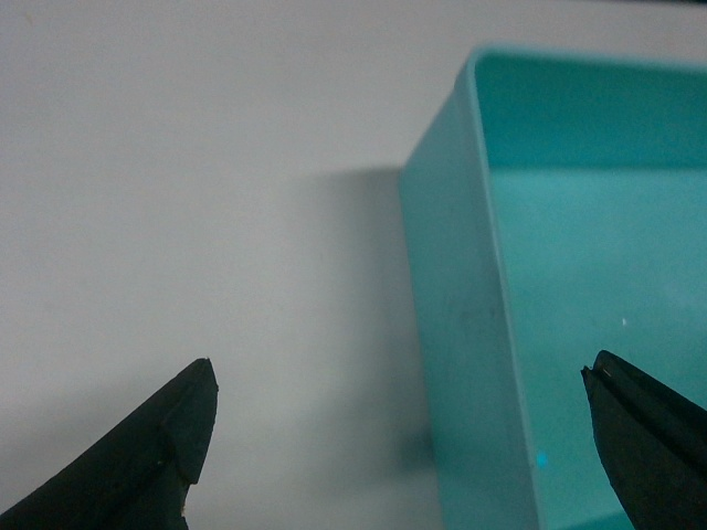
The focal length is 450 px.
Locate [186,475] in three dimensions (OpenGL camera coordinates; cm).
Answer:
(-3.4, -3.8, -8.6)

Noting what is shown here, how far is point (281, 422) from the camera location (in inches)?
9.12

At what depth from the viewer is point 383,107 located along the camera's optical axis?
280 mm

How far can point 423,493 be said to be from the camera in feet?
0.79

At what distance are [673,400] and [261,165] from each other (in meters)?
0.22

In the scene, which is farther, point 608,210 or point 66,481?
point 608,210

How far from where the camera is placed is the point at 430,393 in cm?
24.3

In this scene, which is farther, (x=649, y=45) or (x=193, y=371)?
(x=649, y=45)

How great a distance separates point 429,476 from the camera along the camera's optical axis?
24.4cm

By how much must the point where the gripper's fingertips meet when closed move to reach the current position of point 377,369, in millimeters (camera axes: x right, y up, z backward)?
(0, -28, -148)

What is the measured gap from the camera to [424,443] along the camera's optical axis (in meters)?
0.25

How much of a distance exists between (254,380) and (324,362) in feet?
0.12

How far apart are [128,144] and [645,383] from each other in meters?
0.25

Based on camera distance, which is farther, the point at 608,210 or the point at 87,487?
the point at 608,210

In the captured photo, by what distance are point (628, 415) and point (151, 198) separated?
0.23m

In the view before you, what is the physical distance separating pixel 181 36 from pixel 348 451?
250 mm

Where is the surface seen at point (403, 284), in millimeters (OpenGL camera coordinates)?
(24, -3, -261)

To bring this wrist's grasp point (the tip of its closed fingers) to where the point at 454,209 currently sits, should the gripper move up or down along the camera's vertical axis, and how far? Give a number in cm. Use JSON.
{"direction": "up", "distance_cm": 5.1}

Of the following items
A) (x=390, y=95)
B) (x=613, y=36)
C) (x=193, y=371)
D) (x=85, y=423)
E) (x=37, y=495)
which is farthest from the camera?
(x=613, y=36)

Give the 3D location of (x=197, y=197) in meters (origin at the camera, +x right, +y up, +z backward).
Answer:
(-0.089, 0.044, -0.242)

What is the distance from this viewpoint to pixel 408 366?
0.25 meters

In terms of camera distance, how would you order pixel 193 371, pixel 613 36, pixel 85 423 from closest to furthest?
pixel 193 371 → pixel 85 423 → pixel 613 36

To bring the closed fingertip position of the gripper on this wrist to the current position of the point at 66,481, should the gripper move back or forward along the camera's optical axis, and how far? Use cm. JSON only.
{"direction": "back", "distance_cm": 3.6}

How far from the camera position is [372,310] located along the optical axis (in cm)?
25.4

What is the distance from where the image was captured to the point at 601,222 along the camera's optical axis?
310mm

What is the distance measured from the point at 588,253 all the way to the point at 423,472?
18.0 cm

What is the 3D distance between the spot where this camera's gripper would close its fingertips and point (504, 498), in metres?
0.10
